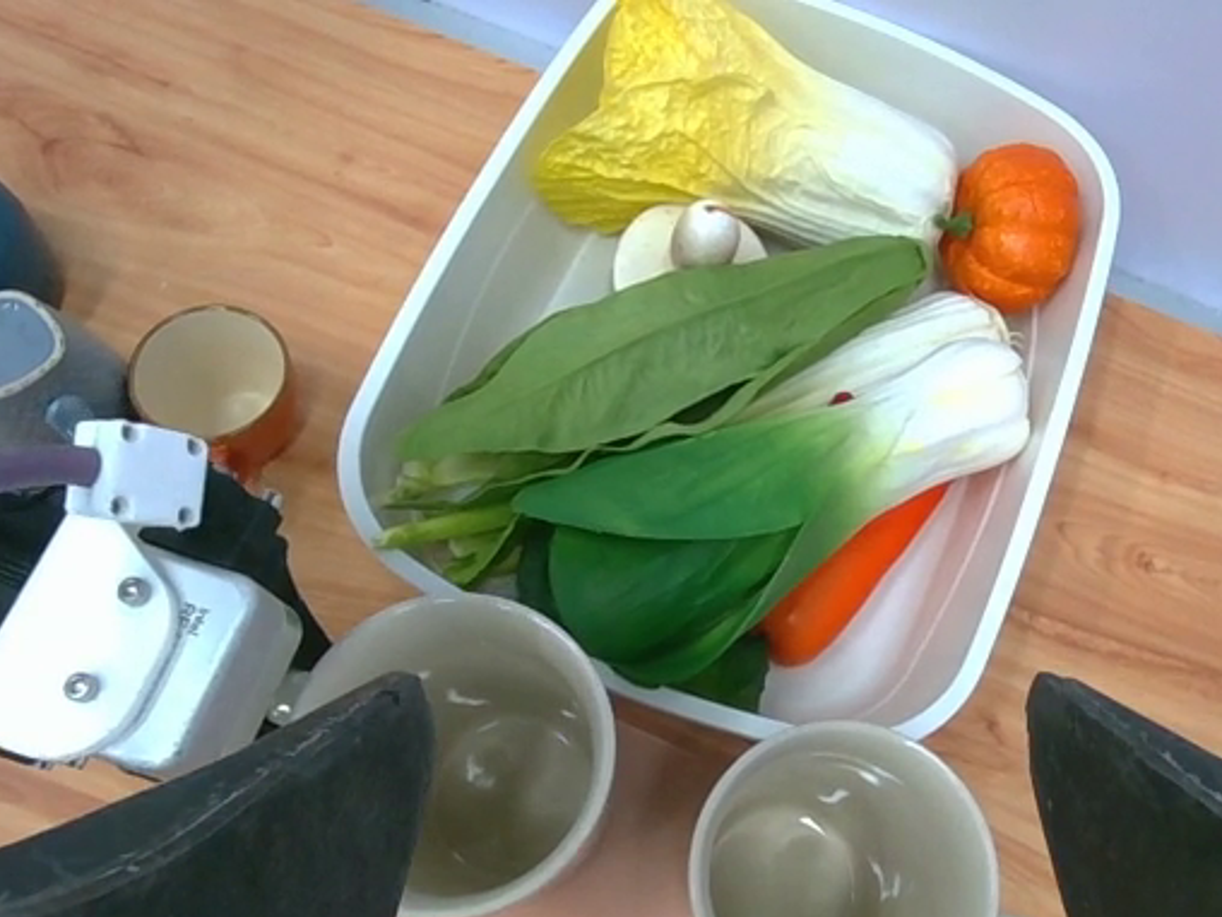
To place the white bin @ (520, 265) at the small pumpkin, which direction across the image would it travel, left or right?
right
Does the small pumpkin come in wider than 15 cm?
no
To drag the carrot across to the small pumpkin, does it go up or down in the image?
up
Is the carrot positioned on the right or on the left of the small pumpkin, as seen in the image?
left
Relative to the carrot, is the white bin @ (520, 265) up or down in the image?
up
